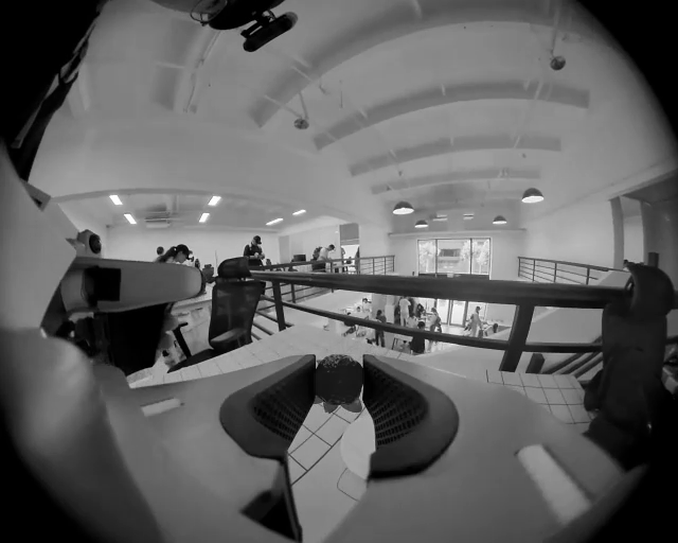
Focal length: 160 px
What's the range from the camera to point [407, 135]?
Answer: ~2.75 meters.
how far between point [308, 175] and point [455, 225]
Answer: ~5.46 meters.
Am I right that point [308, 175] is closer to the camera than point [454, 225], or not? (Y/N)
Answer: Y.
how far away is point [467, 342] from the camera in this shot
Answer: ~0.48 meters.
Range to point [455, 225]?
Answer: ~5.14 meters.
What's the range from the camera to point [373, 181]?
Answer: ~4.82 meters.
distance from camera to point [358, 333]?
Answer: ~4.90 meters.
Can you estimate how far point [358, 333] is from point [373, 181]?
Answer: ~4.99 meters.
